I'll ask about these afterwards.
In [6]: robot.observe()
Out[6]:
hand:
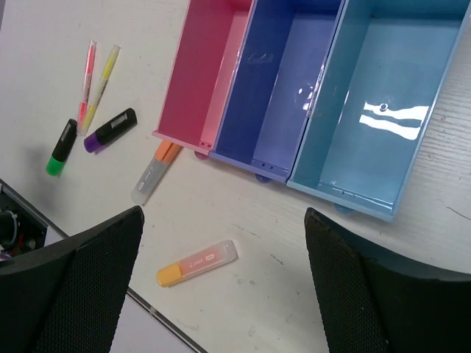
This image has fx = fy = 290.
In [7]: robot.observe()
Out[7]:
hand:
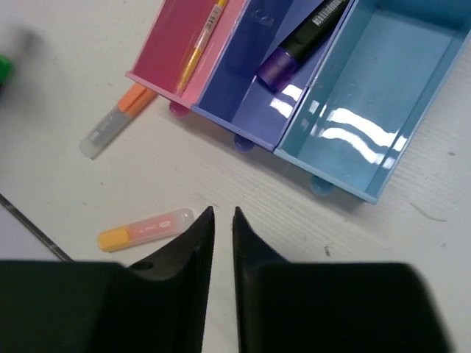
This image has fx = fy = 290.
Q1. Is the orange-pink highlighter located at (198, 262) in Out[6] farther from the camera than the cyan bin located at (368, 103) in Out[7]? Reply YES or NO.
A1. YES

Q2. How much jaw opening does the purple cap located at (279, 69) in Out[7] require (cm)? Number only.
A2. 3.3

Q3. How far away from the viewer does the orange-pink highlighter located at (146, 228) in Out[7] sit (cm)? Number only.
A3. 30.3

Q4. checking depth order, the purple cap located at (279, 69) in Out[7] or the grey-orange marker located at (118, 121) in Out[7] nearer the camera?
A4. purple cap

